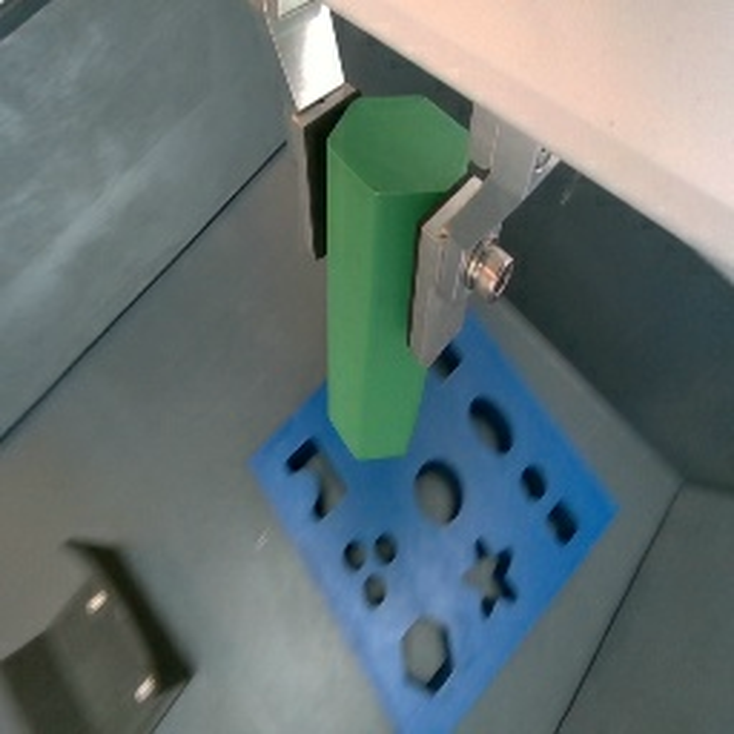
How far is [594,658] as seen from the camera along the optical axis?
392 millimetres

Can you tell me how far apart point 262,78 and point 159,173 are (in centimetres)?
14.6

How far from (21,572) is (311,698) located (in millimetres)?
291

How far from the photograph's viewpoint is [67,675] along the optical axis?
15.40 inches

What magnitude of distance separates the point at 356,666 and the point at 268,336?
25.9 centimetres

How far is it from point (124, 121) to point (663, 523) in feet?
2.006

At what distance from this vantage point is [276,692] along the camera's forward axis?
39.1cm

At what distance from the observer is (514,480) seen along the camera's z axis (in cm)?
38.6

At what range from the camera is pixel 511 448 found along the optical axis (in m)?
0.394

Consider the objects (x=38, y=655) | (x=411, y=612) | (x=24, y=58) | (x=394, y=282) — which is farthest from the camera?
(x=24, y=58)

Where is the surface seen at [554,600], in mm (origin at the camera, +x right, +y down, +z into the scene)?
(179, 160, 405)

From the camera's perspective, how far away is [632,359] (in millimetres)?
407

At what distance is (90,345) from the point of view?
0.479 meters

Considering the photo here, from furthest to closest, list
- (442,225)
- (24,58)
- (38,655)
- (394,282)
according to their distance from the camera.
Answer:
(24,58) → (38,655) → (394,282) → (442,225)

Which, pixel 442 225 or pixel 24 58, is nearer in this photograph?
pixel 442 225

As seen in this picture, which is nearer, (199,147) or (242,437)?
(242,437)

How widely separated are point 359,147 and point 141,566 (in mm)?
407

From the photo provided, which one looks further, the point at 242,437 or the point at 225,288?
the point at 225,288

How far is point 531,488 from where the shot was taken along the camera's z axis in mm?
413

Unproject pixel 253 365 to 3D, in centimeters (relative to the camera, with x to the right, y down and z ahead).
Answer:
(-11.1, -0.1, 47.3)

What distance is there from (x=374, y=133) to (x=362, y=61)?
0.400 metres

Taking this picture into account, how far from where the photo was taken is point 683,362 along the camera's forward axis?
0.373m

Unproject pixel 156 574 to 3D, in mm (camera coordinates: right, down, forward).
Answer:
(-191, 147, 420)
